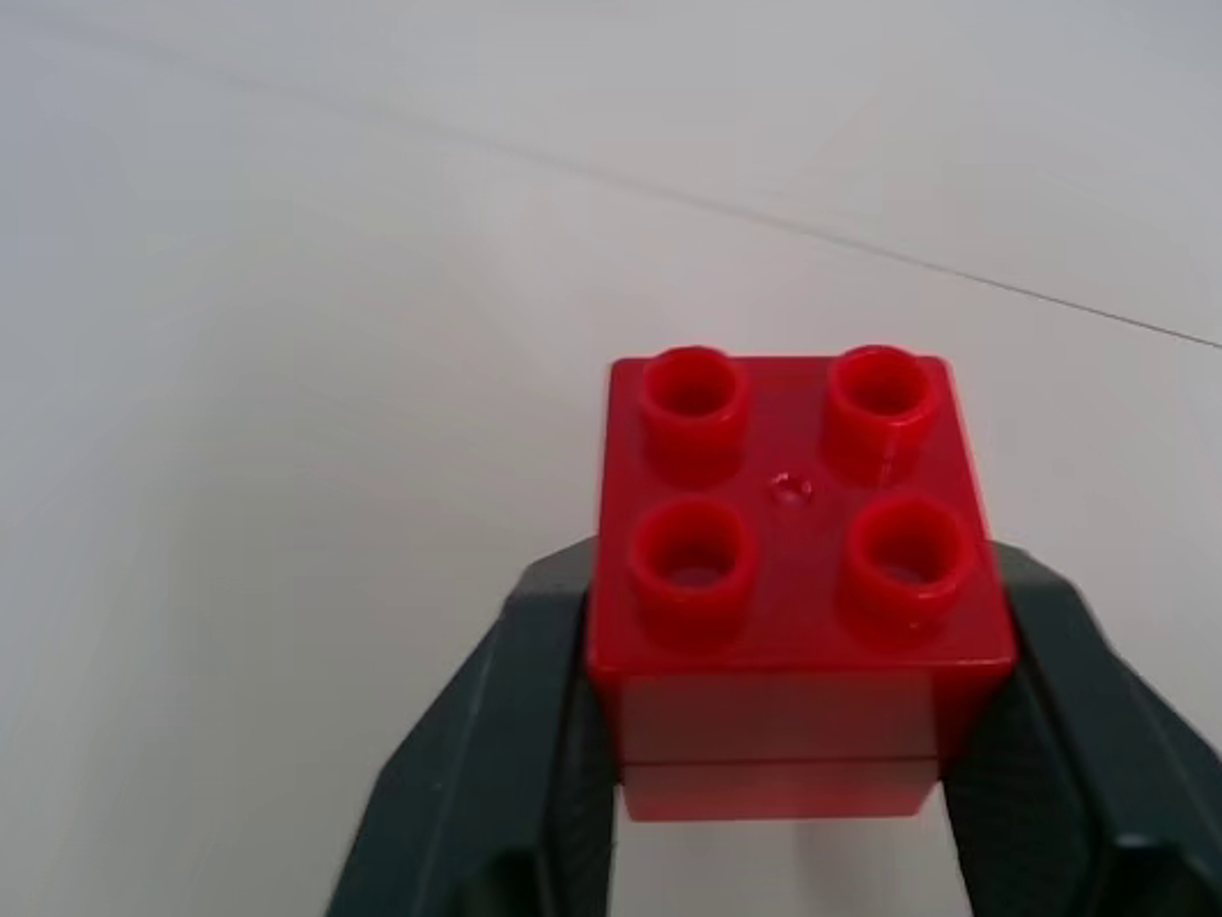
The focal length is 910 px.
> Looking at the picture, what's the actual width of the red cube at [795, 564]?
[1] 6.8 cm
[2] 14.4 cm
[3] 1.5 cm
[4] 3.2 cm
[4]
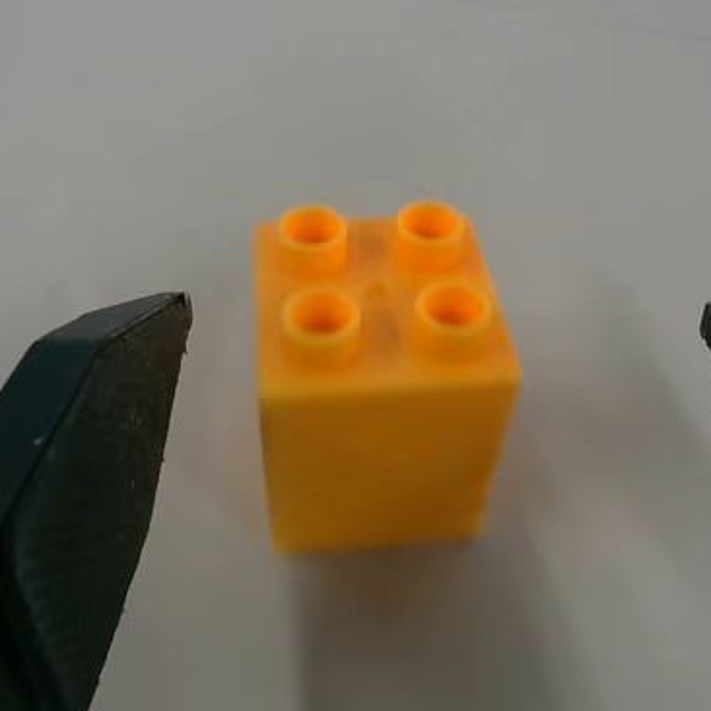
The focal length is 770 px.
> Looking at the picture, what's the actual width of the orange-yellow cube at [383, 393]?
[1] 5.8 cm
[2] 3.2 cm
[2]
